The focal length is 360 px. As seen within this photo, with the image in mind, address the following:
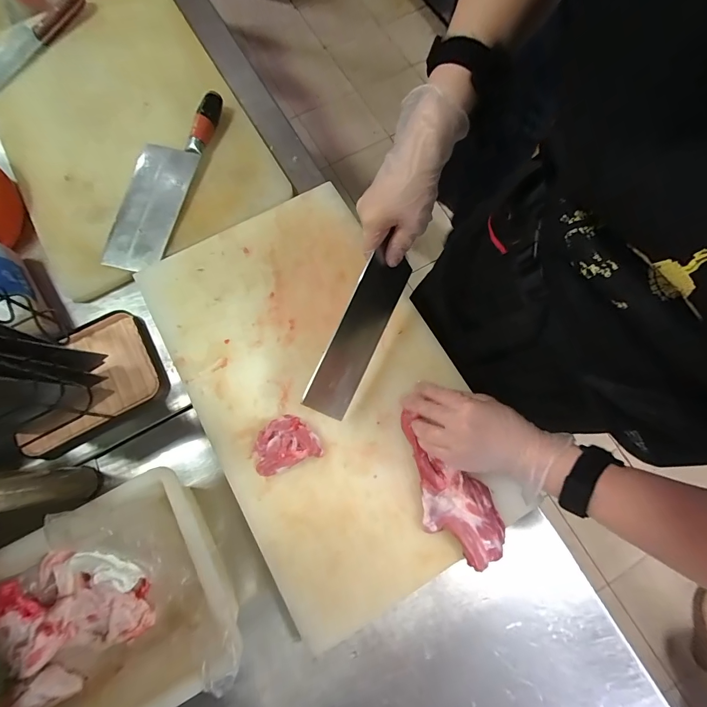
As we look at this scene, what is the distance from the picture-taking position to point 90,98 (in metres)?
0.558

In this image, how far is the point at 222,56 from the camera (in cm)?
61.1

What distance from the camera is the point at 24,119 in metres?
0.550

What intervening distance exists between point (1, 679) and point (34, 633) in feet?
0.143

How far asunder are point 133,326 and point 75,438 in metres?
0.153

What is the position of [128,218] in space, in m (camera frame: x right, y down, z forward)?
(-0.317, -0.191, 0.512)

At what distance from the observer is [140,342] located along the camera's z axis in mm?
477

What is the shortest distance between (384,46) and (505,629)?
1968mm

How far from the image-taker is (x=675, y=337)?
230 mm

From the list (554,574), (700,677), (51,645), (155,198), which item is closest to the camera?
(51,645)

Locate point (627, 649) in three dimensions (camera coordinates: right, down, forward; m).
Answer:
(0.306, 0.330, 0.404)

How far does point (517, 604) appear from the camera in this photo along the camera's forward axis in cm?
41.8

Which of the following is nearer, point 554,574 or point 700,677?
point 554,574

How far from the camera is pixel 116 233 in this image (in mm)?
512

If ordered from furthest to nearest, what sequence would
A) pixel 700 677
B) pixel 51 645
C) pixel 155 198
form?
pixel 700 677 > pixel 155 198 > pixel 51 645

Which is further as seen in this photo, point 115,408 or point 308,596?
point 115,408

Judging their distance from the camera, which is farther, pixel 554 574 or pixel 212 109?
pixel 212 109

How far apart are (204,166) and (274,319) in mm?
274

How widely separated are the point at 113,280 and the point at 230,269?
0.564 feet

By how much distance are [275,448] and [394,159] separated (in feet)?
1.053

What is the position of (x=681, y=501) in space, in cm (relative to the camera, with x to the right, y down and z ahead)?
(25.2, 11.4, 27.9)

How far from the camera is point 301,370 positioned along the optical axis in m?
0.445

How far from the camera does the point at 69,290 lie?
494 millimetres
